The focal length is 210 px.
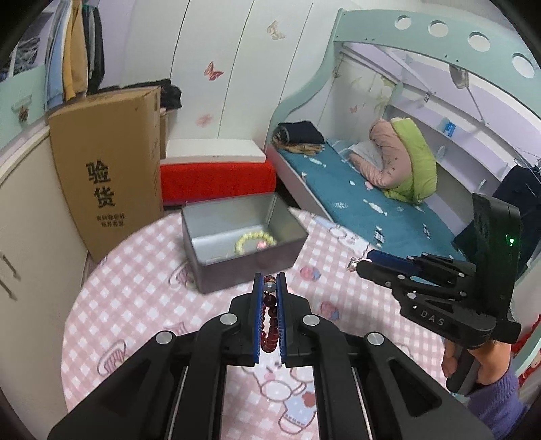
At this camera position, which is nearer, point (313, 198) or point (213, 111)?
point (313, 198)

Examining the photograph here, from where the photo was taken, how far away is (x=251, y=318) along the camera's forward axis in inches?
3.27

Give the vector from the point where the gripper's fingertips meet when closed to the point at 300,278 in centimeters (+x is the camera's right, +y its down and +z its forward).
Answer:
(4.2, 4.0, 16.8)

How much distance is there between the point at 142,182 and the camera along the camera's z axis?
716 millimetres

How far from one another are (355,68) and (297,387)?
1988mm

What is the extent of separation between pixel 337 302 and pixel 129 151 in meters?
0.796

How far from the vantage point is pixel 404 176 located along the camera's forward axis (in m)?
1.207

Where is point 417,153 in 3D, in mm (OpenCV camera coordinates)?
(1047, -527, 1166)

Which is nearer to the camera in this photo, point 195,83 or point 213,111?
point 195,83

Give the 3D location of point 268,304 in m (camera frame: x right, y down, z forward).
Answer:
(-0.002, 0.045, 0.117)

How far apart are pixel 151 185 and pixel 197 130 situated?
770mm

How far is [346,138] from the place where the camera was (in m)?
1.791

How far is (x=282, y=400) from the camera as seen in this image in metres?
0.167

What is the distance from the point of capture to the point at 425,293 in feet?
0.414

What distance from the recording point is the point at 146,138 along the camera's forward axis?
61.1 centimetres

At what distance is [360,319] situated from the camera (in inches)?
10.42

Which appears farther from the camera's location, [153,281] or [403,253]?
[403,253]

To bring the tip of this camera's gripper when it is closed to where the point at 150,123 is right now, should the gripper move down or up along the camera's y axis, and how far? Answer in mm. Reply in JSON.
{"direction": "up", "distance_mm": 419}

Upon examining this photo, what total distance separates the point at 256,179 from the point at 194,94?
74.1cm

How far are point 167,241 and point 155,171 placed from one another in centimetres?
68.0

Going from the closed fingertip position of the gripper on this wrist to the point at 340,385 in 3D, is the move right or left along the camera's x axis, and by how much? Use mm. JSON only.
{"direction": "right", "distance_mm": 21}

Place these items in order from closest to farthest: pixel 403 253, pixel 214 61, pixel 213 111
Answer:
1. pixel 403 253
2. pixel 214 61
3. pixel 213 111

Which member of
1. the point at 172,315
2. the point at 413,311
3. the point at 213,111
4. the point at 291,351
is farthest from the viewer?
the point at 213,111

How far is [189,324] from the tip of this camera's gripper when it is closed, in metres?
0.146

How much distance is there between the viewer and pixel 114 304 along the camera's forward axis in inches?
7.59

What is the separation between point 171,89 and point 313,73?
1.041 m

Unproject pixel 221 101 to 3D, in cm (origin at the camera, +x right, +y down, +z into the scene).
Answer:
(-34.9, -87.0, 122.9)
